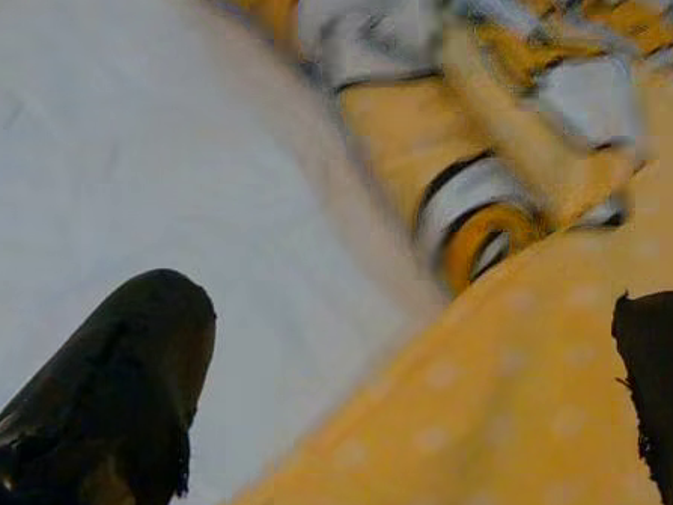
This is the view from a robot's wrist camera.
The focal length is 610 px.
* **the point at (389, 55) z-depth:** 33.8 centimetres
* **point-to-point distance the point at (392, 424)–the point at (487, 223):** 10.8 centimetres
* **the point at (392, 243) → the point at (389, 55) length:** 10.6 centimetres
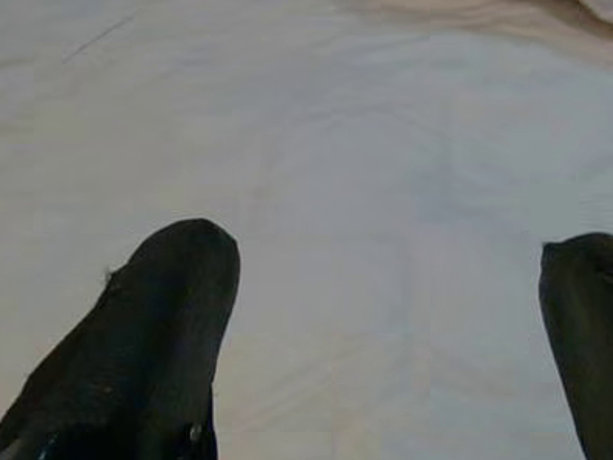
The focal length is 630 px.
* **the point at (102, 120) z-depth:** 51.5 centimetres
* **point-to-point distance the point at (157, 120)–the point at (355, 400):** 29.7 centimetres
* **the point at (480, 262) → the point at (102, 120) length:** 33.9 centimetres
